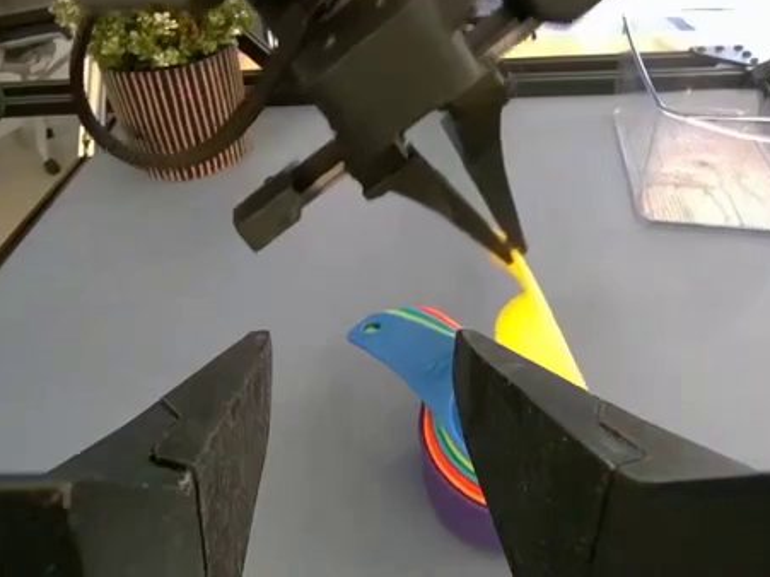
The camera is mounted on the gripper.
- To line the hand up with the purple cup at [453, 485], how far left or right, and how far up or down?
A: 44 millimeters to the left, 113 millimeters up
B: 44 millimeters to the right, 113 millimeters down
C: 44 millimeters to the right, 113 millimeters up
D: 44 millimeters to the left, 113 millimeters down
- B
